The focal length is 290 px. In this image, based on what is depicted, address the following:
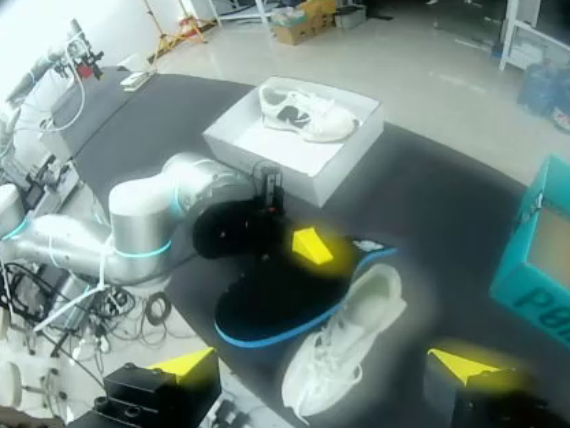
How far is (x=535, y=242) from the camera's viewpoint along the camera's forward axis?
0.434m

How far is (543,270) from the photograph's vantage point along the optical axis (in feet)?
1.311

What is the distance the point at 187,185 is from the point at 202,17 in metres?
4.953

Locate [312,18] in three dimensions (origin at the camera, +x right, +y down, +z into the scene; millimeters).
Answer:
(212, -2195, 2678)

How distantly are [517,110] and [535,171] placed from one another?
2.198 ft

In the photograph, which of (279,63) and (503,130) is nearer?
(503,130)

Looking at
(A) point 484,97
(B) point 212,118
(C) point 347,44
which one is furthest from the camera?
(C) point 347,44

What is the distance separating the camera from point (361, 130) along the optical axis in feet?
2.032

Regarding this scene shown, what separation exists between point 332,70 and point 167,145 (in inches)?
75.95

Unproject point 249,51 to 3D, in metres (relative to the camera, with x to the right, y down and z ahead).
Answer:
(-0.482, -1.954, 3.063)

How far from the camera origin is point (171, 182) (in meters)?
0.425

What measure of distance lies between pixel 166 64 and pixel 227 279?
4344mm

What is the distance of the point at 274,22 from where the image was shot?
274.9 centimetres

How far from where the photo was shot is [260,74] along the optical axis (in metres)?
2.627

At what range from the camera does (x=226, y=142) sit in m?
0.694

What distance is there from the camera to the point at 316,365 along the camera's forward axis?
38.9 centimetres

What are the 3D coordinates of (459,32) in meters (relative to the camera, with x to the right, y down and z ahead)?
(1.902, -2.235, 2.425)

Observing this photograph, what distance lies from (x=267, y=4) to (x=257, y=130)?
3.718 metres

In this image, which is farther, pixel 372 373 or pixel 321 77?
pixel 321 77

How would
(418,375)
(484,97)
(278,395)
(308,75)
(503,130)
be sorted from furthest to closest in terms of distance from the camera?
(308,75) > (484,97) > (503,130) > (278,395) > (418,375)

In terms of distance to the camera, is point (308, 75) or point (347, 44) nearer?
point (308, 75)

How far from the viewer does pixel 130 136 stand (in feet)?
3.680

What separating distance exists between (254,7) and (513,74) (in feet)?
12.346
